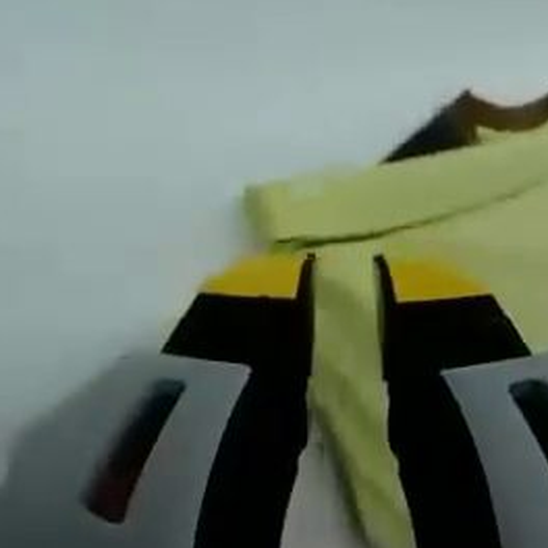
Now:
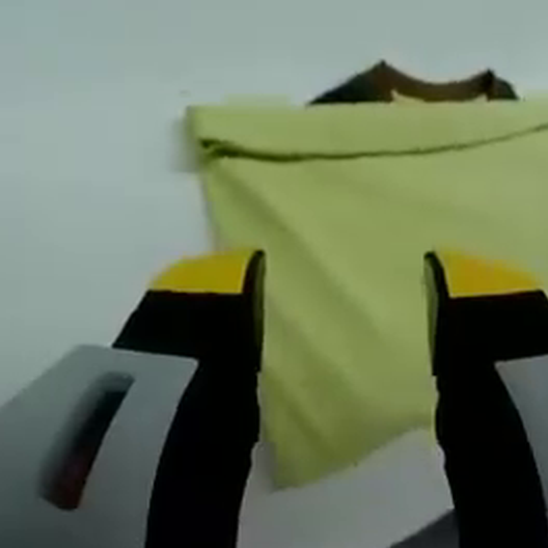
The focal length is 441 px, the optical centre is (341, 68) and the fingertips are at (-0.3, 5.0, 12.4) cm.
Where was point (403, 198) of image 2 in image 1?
[485, 252]
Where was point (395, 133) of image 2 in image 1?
[480, 178]
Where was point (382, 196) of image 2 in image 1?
[465, 251]
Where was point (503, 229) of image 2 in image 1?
out of view
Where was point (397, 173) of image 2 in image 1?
[479, 222]
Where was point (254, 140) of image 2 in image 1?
[341, 221]
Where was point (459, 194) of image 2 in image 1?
[540, 239]
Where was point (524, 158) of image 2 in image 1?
out of view
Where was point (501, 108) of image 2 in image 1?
out of view
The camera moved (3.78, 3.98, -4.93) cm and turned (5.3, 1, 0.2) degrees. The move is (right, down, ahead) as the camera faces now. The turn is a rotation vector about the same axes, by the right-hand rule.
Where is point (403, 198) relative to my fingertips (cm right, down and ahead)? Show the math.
Match in image 1: (485, 252)
Lens distortion: too large to triangulate
Estimated depth ≈ 24.6 cm
Right of the camera ≈ 3.6 cm
Down from the camera ≈ 7.5 cm
From the fingertips = (right, down, depth) - fingertips = (3.6, 7.5, 24.6) - (-0.3, 5.0, 12.4) = (3.9, 2.5, 12.2) cm
Between the fingers? no
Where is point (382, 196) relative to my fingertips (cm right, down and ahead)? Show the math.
Match in image 1: (465, 251)
Lens distortion: too large to triangulate
Estimated depth ≈ 23.9 cm
Right of the camera ≈ 2.3 cm
Down from the camera ≈ 7.1 cm
From the fingertips = (right, down, depth) - fingertips = (2.3, 7.1, 23.9) - (-0.3, 5.0, 12.4) = (2.6, 2.1, 11.5) cm
Between the fingers? no
